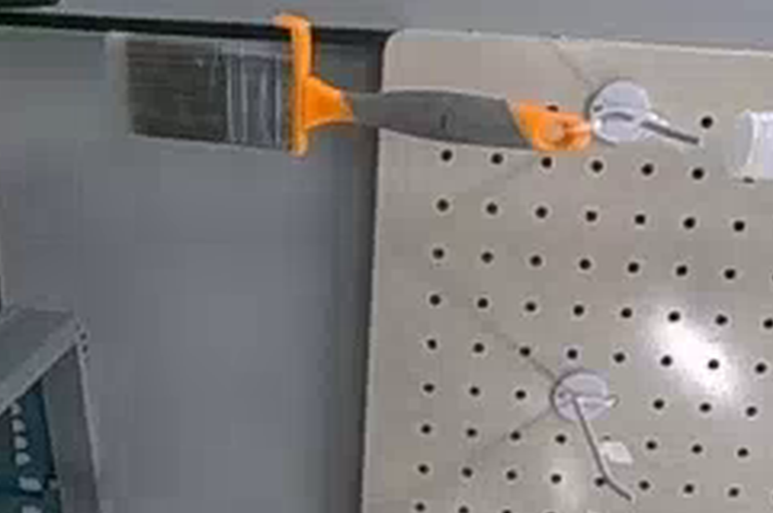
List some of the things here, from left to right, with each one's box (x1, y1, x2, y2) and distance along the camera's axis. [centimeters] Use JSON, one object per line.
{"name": "white pegboard hook", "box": [552, 372, 632, 500], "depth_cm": 43.6}
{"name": "white pegboard hook", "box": [587, 80, 699, 147], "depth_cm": 37.8}

